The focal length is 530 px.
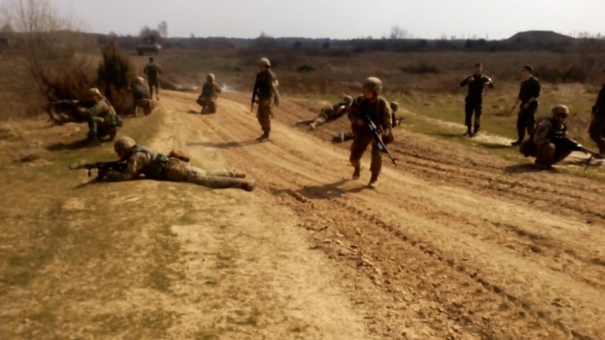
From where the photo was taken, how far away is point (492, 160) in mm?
11594

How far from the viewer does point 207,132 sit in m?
14.8

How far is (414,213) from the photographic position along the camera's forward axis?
27.0 feet

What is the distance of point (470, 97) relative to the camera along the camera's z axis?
15.0m

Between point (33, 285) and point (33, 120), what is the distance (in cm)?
1327

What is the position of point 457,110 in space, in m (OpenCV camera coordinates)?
(6.23, -2.41, 21.19)

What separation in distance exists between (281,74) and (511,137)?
39.4m

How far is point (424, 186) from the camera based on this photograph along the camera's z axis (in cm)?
998

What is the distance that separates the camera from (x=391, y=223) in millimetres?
7758

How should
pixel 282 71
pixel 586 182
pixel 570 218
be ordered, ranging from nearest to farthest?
1. pixel 570 218
2. pixel 586 182
3. pixel 282 71

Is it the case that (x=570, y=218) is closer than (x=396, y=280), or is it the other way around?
(x=396, y=280)

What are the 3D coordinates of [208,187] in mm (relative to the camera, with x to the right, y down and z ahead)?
(-1680, 309, 9430)

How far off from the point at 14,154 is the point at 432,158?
1004 centimetres

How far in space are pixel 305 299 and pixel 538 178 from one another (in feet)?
20.3

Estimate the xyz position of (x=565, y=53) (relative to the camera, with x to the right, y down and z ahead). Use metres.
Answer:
(33.66, -15.00, 67.50)

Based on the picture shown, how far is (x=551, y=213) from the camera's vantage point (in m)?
8.15

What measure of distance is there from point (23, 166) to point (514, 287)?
10.7m

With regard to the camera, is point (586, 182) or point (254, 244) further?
point (586, 182)

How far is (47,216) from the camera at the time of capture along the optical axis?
27.5 ft

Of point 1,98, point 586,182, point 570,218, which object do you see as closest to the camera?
point 570,218

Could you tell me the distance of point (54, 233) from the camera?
25.1ft

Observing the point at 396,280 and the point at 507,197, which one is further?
the point at 507,197

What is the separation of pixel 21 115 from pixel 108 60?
4.55m
